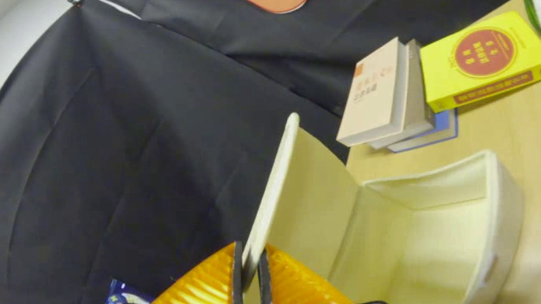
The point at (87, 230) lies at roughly 31.5 inches from the camera.
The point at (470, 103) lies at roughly 15.1 inches from the camera.
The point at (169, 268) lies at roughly 34.6 inches from the camera.
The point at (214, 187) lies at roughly 38.1 inches from the camera.
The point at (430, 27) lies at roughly 21.8 inches from the camera.
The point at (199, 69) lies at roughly 38.3 inches from the camera.
